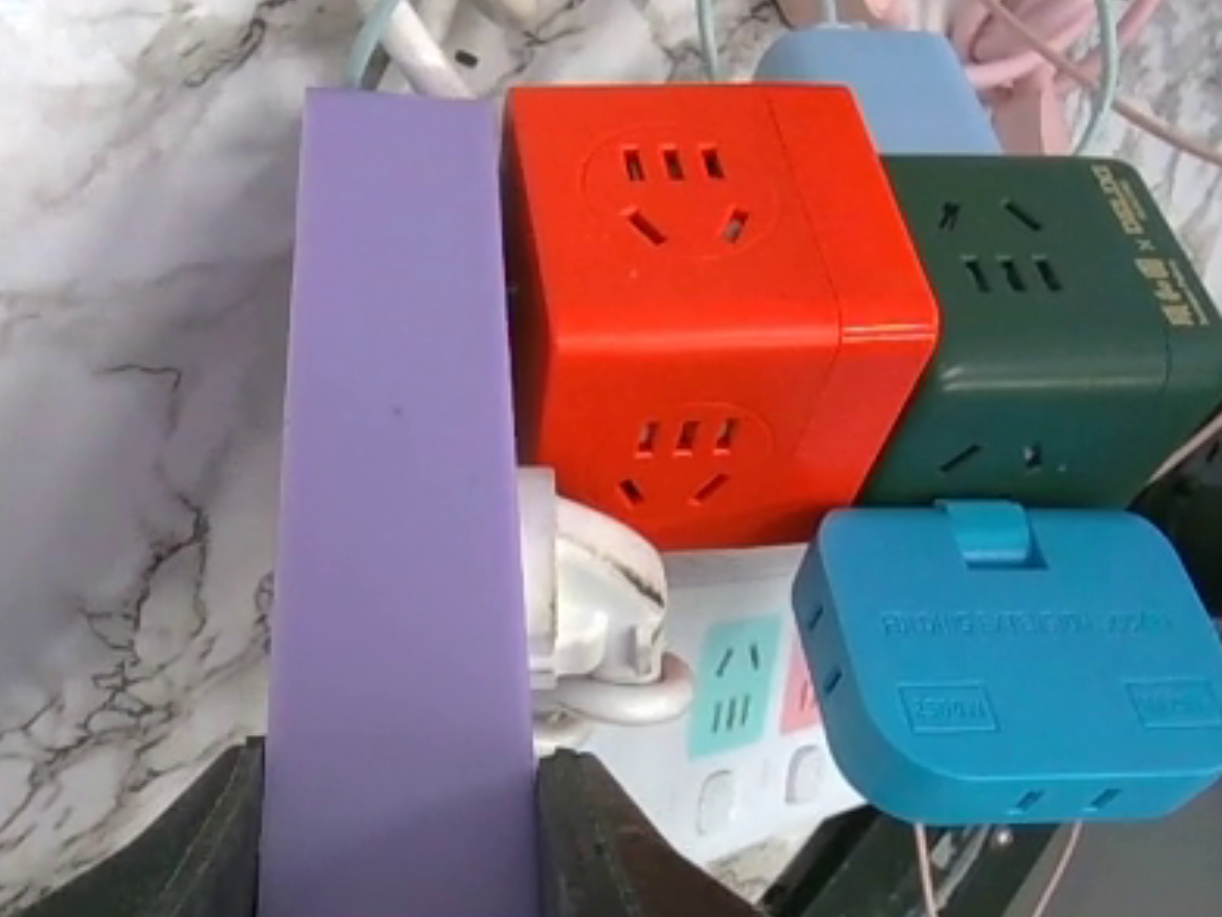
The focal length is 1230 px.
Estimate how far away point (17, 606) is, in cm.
21.5
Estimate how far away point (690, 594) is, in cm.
28.9
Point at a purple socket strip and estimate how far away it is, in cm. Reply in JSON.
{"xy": [397, 644], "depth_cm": 14.4}
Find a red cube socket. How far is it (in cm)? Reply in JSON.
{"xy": [709, 300], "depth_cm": 17.6}
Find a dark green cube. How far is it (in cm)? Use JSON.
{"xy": [1045, 316], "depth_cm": 19.3}
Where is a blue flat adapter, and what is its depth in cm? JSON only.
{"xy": [1014, 659], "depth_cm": 19.2}
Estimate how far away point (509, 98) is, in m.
0.193
